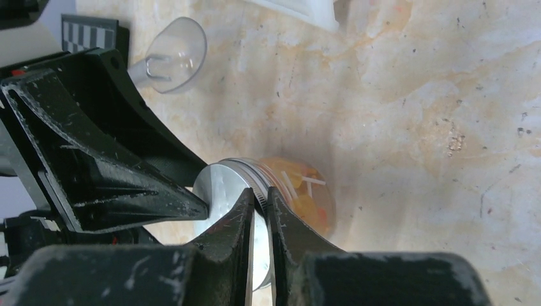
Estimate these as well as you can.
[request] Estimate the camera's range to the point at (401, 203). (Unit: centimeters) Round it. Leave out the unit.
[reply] 17
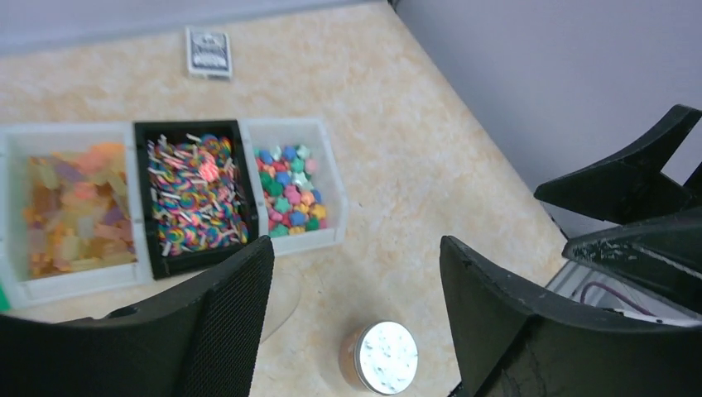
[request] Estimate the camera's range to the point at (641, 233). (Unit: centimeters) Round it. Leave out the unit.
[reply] 21
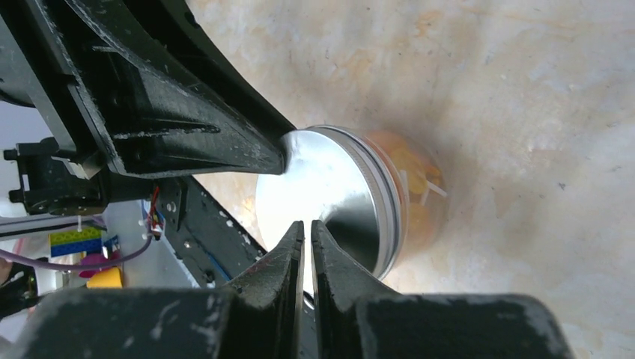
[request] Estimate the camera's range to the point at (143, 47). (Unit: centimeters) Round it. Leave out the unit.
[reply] 13
